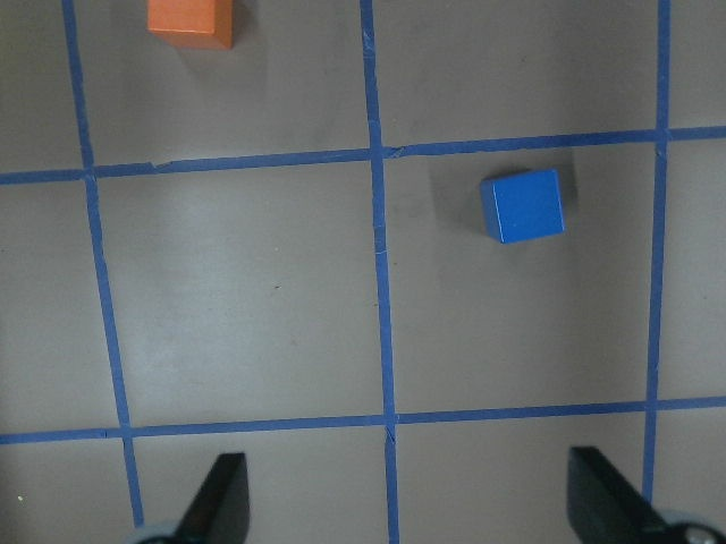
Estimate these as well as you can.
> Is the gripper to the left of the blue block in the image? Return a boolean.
True
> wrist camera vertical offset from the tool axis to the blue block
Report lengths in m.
Up 0.09 m
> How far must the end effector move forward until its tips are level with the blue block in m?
0.25 m
